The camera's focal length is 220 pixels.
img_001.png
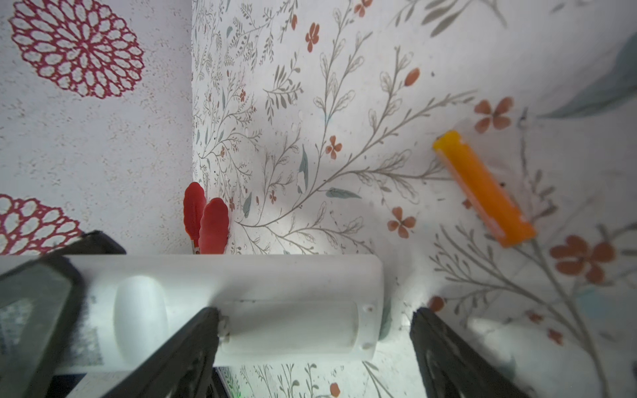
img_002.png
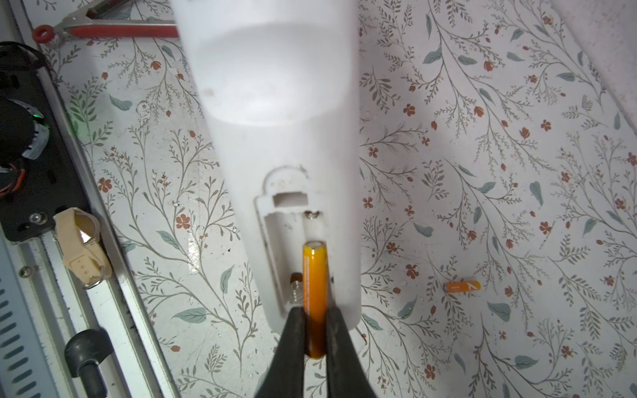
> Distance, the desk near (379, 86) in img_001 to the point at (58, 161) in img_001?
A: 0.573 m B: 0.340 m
A
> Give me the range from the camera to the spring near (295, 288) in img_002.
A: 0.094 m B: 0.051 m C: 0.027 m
A
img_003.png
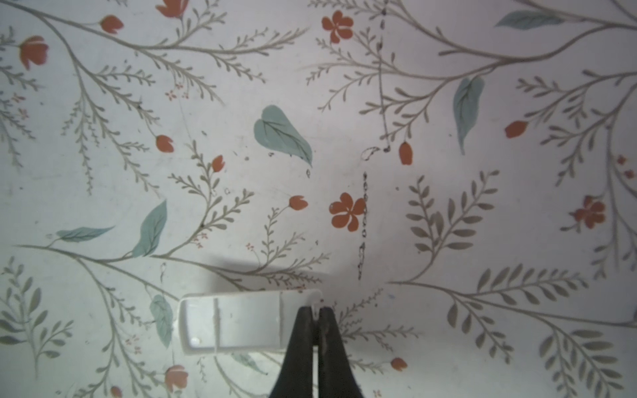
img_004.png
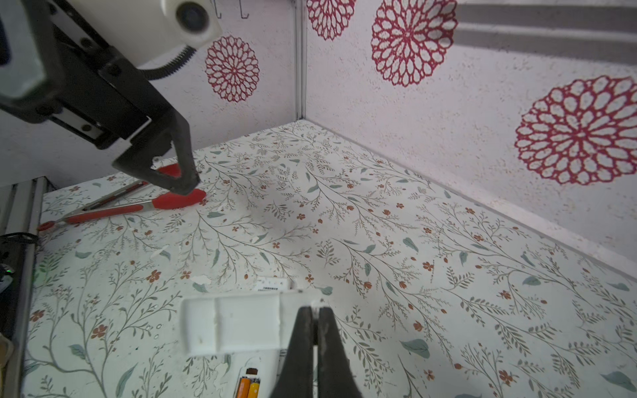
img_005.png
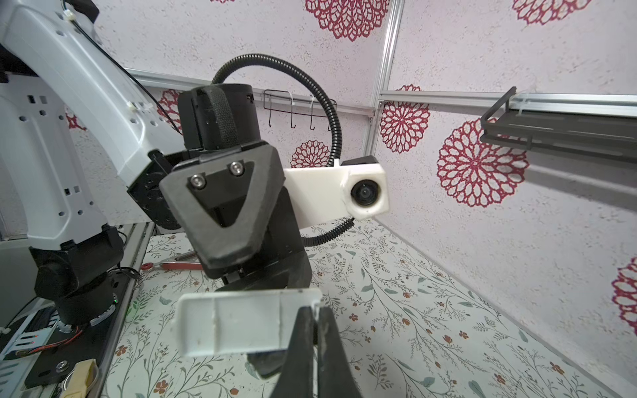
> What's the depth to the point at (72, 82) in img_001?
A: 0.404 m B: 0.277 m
A
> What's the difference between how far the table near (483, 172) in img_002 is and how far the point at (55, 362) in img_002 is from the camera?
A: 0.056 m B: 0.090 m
B
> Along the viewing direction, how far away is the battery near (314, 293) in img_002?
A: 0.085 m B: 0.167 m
A
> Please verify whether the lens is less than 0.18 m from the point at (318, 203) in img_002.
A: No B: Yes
B
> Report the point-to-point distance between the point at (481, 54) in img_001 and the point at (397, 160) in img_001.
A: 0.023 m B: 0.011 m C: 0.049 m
C
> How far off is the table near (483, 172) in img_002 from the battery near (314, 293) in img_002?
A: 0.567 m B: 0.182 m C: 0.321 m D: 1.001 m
C
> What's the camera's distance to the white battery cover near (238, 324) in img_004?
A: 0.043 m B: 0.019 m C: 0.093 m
C
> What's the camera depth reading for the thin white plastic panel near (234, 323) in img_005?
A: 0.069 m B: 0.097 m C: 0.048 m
B
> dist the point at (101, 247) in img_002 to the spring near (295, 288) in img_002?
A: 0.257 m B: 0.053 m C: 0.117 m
A
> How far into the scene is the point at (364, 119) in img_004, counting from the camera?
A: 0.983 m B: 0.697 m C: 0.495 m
B
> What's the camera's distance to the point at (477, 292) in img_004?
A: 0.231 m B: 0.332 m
B
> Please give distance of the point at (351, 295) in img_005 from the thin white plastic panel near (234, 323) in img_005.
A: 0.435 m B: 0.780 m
A
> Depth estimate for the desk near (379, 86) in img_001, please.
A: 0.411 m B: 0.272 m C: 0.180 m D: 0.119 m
D
